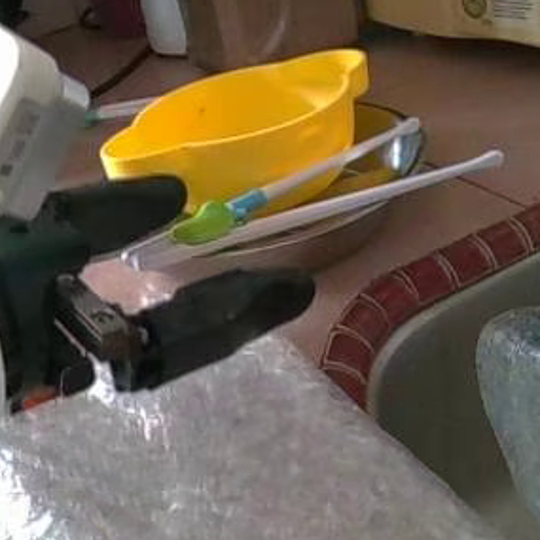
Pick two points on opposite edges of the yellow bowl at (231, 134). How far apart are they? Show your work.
Real size ≈ 13.1 cm
Edges: (109, 175), (364, 90)
Size in the image = √((364 − 109)² + (175 − 90)²) = 269 px
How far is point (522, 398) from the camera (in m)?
0.09
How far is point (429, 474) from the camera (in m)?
0.20
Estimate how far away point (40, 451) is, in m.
0.24
